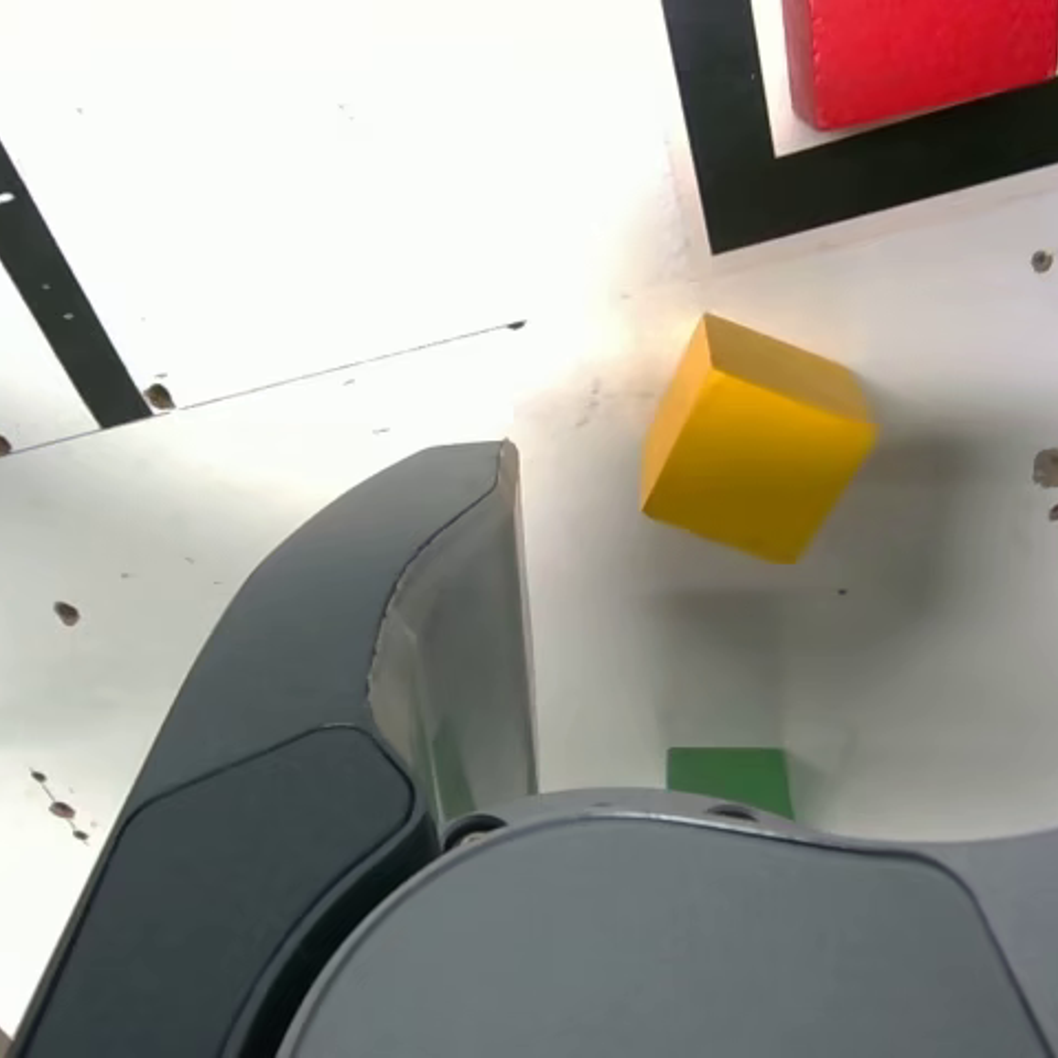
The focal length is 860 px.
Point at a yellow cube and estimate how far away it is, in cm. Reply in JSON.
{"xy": [761, 435], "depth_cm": 19.1}
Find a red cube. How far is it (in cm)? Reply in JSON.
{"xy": [869, 60], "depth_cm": 15.0}
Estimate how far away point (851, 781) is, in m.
0.293
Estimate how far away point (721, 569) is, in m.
0.258
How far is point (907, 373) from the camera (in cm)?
21.9
